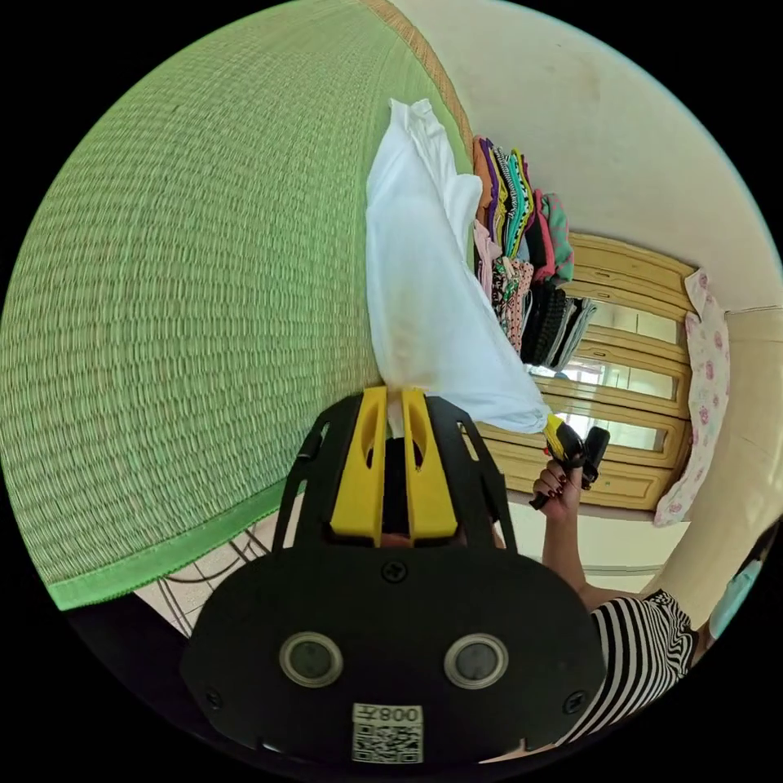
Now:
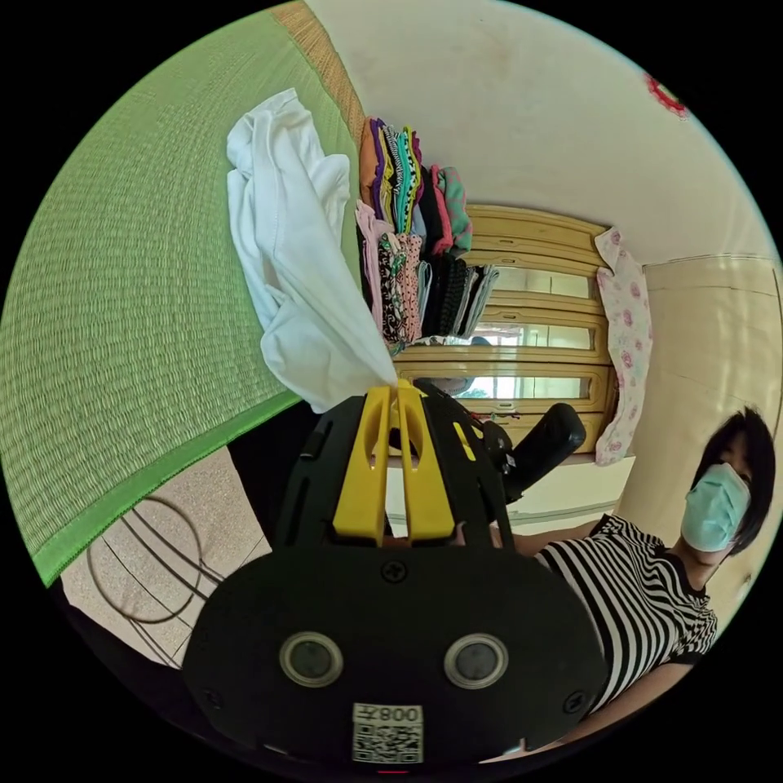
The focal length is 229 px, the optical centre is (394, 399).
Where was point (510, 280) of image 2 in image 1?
[600, 314]
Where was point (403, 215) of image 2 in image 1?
[512, 239]
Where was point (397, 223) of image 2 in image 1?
[506, 246]
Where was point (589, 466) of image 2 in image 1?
[646, 525]
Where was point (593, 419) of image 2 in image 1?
[661, 475]
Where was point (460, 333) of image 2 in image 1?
[552, 365]
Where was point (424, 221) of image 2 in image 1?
[528, 246]
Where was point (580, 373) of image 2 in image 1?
[656, 424]
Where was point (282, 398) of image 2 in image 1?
hidden
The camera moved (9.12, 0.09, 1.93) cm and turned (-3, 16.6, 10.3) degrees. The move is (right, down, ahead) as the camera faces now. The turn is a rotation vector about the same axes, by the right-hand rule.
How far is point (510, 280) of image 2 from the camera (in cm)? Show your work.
Same point in image 1: (600, 314)
Lens distortion: too large to triangulate
Depth ~ 130.6 cm
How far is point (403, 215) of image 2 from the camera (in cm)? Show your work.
Same point in image 1: (512, 239)
Lens distortion: too large to triangulate
Depth ~ 68.6 cm
